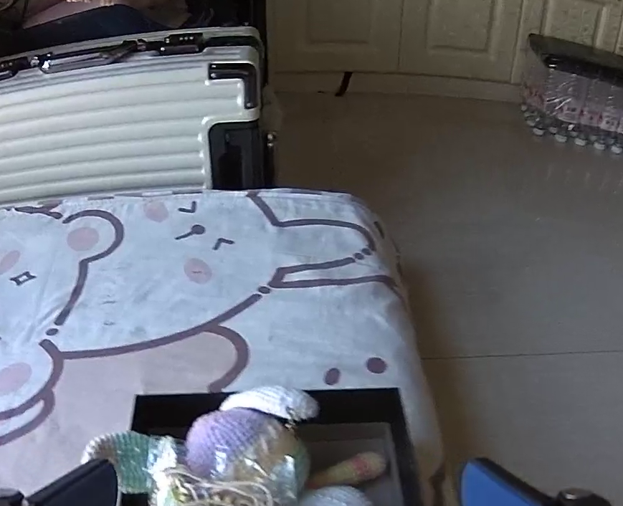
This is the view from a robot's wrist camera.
* **the bear-print cloth located at (112, 293) depth (millimetres):** 530
* **viewer distance to the spot at pixel (126, 282) (millimetres):** 546
* **the spot at pixel (186, 141) or the spot at pixel (611, 102) nearer camera:** spot at pixel (186, 141)
* **the spot at pixel (252, 284) distance from lens (millimetres):** 546
* **the spot at pixel (351, 83) depth estimate (millimetres):** 1434
* **sensor-to-spot at pixel (183, 258) distance (millimetres):** 577
* **measured depth of the spot at pixel (365, 138) (millimetres):** 1219
